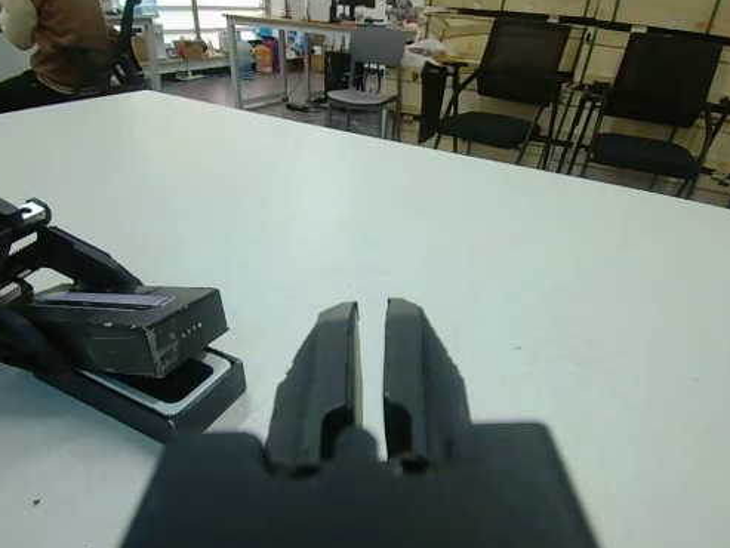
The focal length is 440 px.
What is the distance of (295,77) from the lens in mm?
4364

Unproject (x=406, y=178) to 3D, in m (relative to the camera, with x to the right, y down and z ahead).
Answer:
(0.055, -0.124, 0.597)

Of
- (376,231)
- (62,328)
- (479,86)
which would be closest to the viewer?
(62,328)

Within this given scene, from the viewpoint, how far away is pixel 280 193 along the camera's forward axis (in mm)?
524

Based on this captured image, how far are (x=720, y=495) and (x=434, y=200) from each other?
0.398 metres

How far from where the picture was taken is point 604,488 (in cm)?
19.6

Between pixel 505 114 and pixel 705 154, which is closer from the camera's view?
pixel 705 154

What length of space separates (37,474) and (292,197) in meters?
0.375

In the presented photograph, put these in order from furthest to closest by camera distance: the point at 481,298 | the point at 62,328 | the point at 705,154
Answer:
1. the point at 705,154
2. the point at 481,298
3. the point at 62,328

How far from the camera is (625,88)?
2267 mm

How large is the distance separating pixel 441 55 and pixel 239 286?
272.4 centimetres

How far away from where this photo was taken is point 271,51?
4.419 metres

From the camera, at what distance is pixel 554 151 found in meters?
2.647

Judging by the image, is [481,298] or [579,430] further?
[481,298]

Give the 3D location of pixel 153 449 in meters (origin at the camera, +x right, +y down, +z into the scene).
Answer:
(-0.100, 0.082, 0.200)

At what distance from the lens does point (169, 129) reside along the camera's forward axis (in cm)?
74.6

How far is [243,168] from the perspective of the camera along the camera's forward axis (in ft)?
1.961

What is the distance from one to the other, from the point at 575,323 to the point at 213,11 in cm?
521.3

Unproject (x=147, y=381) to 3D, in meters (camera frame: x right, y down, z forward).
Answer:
(-0.105, 0.052, 0.209)

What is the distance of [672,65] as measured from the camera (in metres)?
2.163

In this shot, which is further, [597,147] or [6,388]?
[597,147]

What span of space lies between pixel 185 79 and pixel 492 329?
474.4 cm

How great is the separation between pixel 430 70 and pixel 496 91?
42.3 cm
